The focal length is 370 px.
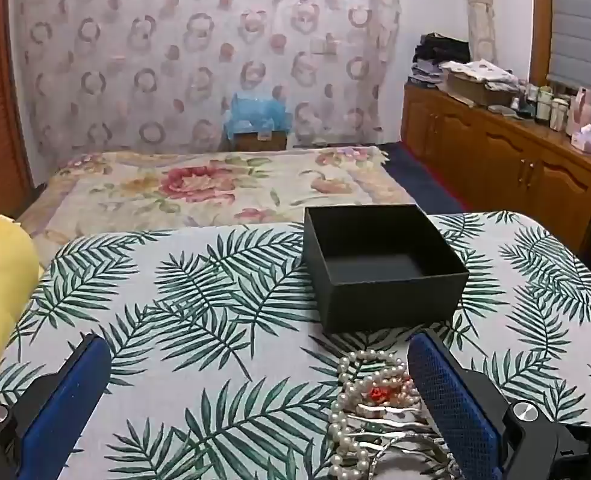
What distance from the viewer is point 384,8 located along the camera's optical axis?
190.6 centimetres

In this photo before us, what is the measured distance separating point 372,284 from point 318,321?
0.07m

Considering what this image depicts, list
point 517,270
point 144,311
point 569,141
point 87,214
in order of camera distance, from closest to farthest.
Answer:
point 144,311
point 517,270
point 87,214
point 569,141

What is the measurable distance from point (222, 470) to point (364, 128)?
228.7 centimetres

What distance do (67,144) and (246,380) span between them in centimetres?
222.0

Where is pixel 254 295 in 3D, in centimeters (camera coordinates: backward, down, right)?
(-34.6, 5.2, -3.8)

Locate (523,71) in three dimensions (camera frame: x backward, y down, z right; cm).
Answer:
(-165.9, -93.1, 132.2)

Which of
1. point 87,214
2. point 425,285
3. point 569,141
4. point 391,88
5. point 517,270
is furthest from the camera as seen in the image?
point 391,88

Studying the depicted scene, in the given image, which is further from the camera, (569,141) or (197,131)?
(197,131)

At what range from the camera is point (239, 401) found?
0.25 metres

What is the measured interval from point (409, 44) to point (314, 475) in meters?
2.45

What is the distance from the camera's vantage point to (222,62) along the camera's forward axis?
1.93 m

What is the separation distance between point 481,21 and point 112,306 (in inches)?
92.38

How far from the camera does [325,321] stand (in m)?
0.30

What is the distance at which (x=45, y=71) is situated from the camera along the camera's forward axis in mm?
1629

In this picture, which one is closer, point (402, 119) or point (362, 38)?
point (362, 38)

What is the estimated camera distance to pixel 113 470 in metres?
0.18

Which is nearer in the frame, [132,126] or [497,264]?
[497,264]

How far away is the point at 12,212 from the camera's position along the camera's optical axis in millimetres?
957

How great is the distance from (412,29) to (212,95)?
1.34 metres

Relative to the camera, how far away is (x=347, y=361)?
27.6 centimetres

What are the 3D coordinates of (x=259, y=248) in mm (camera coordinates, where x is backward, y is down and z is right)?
(-413, 9, -40)

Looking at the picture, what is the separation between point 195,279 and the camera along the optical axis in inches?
14.24
